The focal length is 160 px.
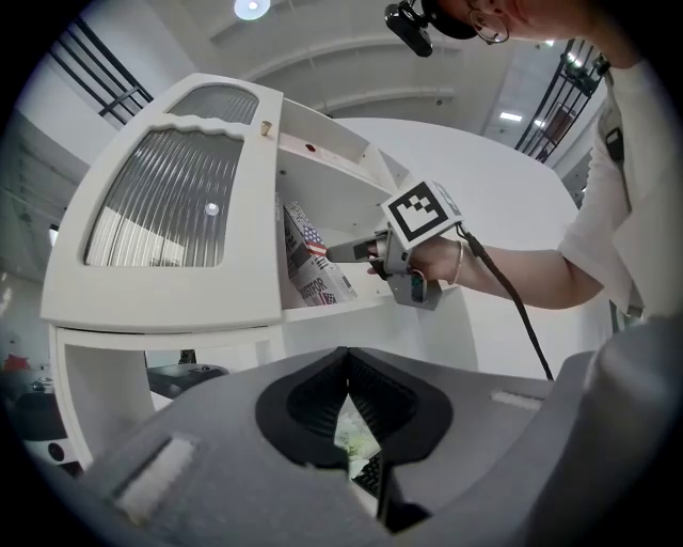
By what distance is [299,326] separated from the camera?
55.2 centimetres

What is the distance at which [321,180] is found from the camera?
0.368 meters

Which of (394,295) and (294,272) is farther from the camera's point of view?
(294,272)

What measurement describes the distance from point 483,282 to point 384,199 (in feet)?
1.330

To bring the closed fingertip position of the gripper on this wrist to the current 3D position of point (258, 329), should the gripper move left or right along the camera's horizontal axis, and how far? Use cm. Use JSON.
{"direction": "left", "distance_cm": 9.8}

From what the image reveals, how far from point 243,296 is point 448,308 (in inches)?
29.73

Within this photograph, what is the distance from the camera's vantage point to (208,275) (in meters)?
0.133

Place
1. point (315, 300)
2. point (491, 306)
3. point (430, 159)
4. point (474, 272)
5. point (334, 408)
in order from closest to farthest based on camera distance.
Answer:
1. point (334, 408)
2. point (474, 272)
3. point (315, 300)
4. point (491, 306)
5. point (430, 159)

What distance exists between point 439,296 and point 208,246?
0.298 meters

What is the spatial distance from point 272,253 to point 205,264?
74mm

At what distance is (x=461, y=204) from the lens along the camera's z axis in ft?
1.998

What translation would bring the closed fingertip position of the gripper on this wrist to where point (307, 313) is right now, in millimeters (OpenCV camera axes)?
(-53, 0, 86)

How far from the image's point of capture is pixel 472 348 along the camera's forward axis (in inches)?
21.05

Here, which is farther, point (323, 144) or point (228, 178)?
point (323, 144)

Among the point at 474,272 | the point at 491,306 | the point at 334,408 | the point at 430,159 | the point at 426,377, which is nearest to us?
the point at 426,377

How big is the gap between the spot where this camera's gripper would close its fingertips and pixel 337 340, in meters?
0.541

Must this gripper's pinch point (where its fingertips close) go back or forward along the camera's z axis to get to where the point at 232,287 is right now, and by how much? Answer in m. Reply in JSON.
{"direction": "forward", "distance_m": 0.033}

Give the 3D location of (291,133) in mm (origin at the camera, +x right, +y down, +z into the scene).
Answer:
(-186, -498, 461)

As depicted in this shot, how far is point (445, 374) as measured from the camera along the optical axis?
6.5cm

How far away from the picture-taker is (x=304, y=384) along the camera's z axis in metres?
0.066

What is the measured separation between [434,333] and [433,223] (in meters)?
0.711

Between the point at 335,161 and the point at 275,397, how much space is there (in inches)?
17.35

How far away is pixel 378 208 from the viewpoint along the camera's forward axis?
531 mm

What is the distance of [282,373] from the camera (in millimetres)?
73

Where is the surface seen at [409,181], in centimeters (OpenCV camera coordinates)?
(34.8, -47.9, 75.7)

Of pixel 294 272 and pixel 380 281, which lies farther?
pixel 380 281

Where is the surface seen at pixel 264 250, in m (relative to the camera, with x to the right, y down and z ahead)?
(-0.091, -0.024, 0.173)
